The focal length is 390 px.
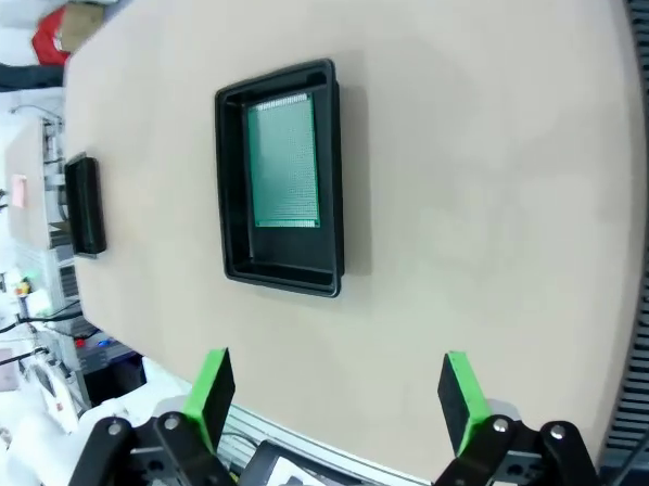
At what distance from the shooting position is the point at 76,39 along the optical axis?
2152 millimetres

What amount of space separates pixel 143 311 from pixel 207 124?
332 millimetres

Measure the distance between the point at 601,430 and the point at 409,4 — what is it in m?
0.37

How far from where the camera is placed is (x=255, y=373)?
43.1cm

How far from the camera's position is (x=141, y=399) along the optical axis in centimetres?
73.3

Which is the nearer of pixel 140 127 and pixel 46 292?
pixel 140 127

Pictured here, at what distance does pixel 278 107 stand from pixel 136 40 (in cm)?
33.5

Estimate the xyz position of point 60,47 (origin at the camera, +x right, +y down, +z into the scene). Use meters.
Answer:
(-1.904, -1.420, 2.069)

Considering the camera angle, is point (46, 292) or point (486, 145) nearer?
point (486, 145)

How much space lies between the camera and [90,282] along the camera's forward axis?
2.309ft

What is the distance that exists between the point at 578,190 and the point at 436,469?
10.70 inches

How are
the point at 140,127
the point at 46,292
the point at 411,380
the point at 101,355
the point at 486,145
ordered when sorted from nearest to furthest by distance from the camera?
the point at 486,145
the point at 411,380
the point at 140,127
the point at 46,292
the point at 101,355

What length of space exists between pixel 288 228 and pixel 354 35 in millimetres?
187

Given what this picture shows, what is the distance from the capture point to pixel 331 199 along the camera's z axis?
295 mm

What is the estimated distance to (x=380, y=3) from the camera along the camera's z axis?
27.5 centimetres

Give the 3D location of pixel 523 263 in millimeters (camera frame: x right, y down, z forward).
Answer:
(140, 14, 248)

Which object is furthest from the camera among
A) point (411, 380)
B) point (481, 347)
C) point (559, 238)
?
point (411, 380)

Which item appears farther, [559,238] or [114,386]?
[114,386]

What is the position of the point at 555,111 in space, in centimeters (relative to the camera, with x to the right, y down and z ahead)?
(15.5, -9.0, 21.9)

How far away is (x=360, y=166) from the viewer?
0.31 meters

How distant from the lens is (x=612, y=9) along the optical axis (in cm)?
17.6

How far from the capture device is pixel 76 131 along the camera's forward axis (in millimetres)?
657

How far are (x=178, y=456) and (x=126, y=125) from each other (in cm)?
57.0
